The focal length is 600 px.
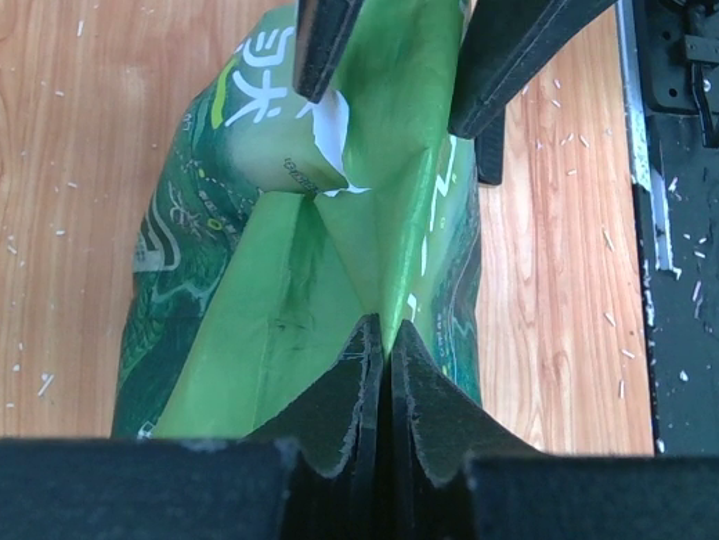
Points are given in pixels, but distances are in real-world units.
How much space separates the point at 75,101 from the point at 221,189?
0.570ft

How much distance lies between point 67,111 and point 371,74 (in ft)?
0.75

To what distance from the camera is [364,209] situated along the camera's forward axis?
0.14 metres

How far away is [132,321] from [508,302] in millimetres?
201

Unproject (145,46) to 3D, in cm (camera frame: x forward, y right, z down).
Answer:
(32.3, -11.4, -12.0)

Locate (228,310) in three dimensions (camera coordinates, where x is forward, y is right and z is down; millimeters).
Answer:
(168, -36, 11)

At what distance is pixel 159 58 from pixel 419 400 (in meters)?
0.29

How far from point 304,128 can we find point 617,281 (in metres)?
0.27

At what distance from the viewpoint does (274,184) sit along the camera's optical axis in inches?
6.57

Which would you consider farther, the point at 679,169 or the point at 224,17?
the point at 679,169

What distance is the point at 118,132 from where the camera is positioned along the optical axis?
31.3cm

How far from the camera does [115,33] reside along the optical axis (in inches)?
12.66

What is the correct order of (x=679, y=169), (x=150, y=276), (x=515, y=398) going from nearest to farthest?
(x=150, y=276)
(x=515, y=398)
(x=679, y=169)

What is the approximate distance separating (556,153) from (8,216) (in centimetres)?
30.0

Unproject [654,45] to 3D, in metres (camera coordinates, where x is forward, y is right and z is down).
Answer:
(0.372, 0.191, -0.145)

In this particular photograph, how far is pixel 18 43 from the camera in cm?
31.2

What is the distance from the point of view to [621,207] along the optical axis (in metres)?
0.36

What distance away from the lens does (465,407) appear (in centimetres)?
9.1

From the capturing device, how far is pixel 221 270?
0.20 m

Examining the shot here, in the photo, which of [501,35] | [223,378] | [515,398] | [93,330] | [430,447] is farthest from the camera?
[515,398]

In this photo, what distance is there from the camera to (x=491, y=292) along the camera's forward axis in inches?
13.18

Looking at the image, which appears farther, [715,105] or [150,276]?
[715,105]

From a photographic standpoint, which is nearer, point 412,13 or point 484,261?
point 412,13
